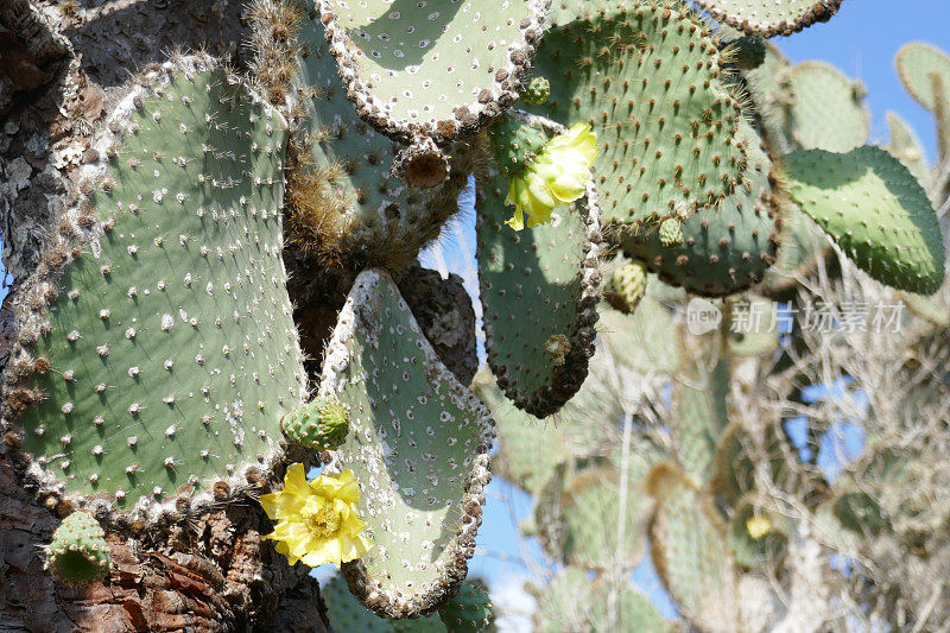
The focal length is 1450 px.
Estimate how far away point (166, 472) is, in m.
0.918
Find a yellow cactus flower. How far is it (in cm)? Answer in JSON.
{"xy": [317, 518], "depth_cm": 96.1}
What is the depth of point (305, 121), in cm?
110.9
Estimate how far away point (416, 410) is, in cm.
110.2
